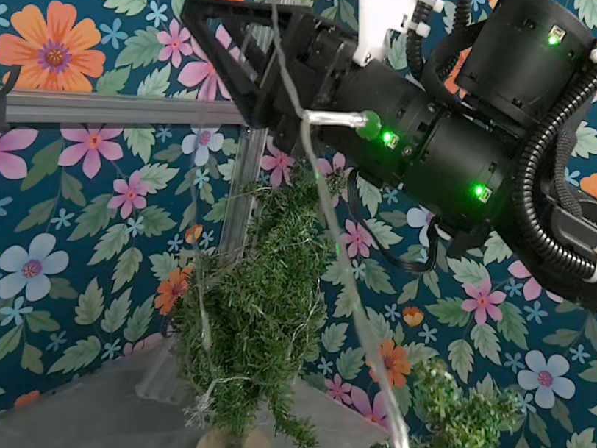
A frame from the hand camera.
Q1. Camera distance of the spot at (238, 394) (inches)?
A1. 21.6 inches

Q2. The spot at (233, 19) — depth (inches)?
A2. 11.5 inches

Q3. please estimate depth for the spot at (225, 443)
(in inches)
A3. 27.9 inches

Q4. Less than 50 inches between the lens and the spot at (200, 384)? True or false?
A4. true

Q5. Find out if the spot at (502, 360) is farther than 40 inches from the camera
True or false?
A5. false

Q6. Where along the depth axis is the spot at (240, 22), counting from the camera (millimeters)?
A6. 291 millimeters

